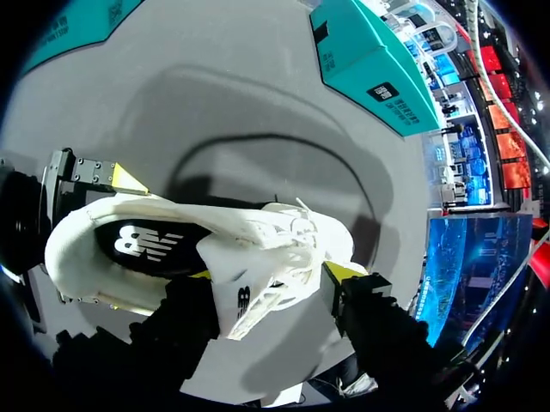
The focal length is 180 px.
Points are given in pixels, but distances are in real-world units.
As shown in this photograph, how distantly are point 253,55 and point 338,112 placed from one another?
18.0 centimetres

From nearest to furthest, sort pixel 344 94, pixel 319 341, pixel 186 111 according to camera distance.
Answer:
pixel 186 111
pixel 319 341
pixel 344 94

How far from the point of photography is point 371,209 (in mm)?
331

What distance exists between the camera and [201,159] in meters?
0.18

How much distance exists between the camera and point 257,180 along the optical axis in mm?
213

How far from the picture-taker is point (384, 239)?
35.8 centimetres

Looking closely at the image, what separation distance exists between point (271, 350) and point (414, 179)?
62.2 centimetres

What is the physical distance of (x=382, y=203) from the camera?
357 millimetres

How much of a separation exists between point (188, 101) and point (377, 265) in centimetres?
45.2

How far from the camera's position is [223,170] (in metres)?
0.19

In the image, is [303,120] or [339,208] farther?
[339,208]

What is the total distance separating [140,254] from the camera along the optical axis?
4.41 inches

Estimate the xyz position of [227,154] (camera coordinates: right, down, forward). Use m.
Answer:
(-0.058, -0.048, 0.196)

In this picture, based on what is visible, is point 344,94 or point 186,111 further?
point 344,94

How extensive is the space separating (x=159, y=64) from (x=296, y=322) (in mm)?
412

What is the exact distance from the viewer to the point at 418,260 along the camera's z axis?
516mm

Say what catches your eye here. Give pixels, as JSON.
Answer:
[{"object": "laces", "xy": [292, 237]}]

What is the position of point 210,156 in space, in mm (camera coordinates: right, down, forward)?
(-75, -45, 186)
